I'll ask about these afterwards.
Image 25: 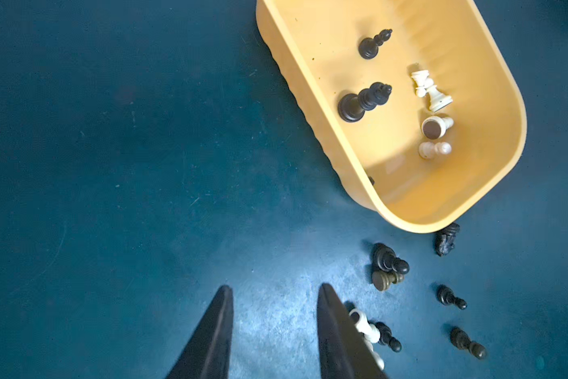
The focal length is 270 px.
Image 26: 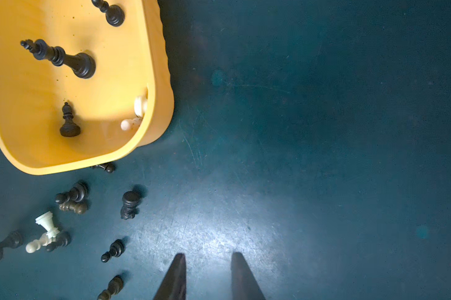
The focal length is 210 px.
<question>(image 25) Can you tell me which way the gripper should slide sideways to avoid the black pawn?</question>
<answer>Left</answer>
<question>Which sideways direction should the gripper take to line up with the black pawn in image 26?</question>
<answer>Left</answer>
